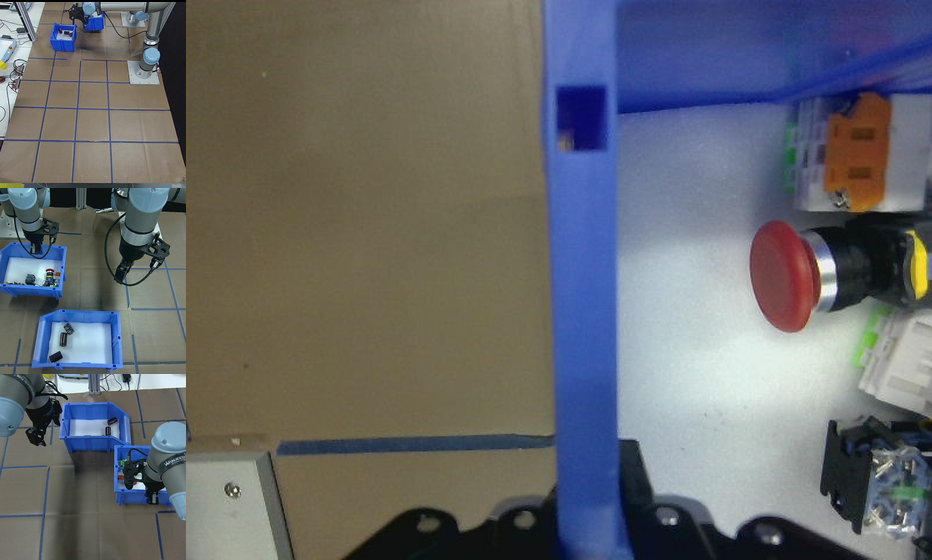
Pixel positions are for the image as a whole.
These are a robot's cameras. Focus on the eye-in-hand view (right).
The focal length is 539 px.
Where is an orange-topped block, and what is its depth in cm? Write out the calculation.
Location: (857, 151)
Endpoints: (859, 93), (859, 211)
Span in pixels = 211 − 93 = 118 px
Physical span ≈ 4.8 cm
Distance from the camera = focal length × physical span / span in pixels = 539 × 4.8 / 118 = 21.9 cm
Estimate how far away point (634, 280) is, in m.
0.28
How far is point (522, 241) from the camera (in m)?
0.30
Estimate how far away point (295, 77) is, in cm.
29.8
